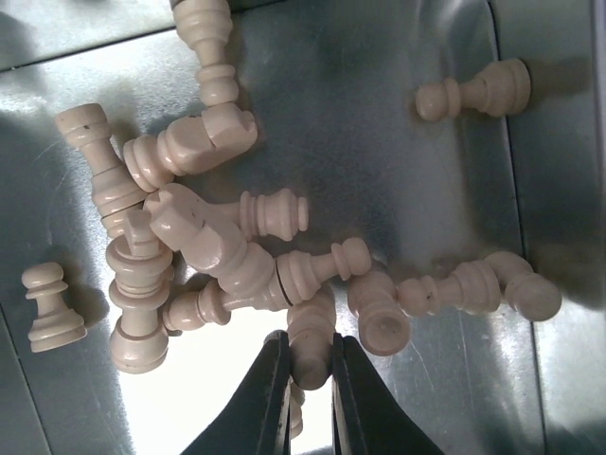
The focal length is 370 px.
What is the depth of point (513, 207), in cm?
11.7
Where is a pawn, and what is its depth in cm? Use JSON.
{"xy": [58, 327], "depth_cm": 11.9}
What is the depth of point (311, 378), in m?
0.083
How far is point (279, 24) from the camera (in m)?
0.112
